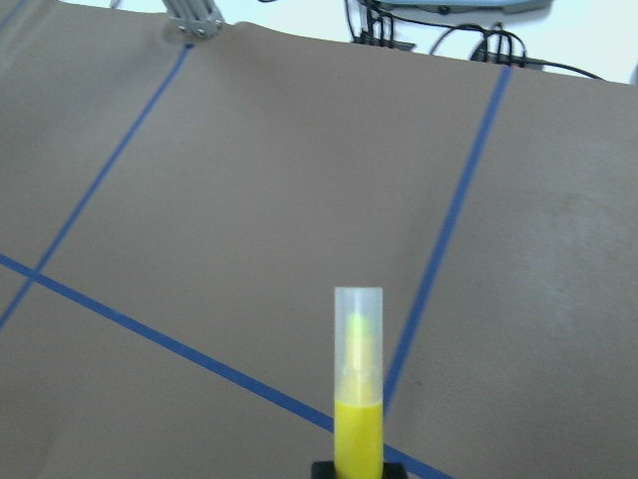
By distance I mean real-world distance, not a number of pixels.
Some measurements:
straight-line distance pixel (464,456) to pixel (67,300):
0.406 m
straight-line distance pixel (404,25) to pixel (594,327):
0.522 m
straight-line distance pixel (594,84) to pixel (583,87):
0.010 m
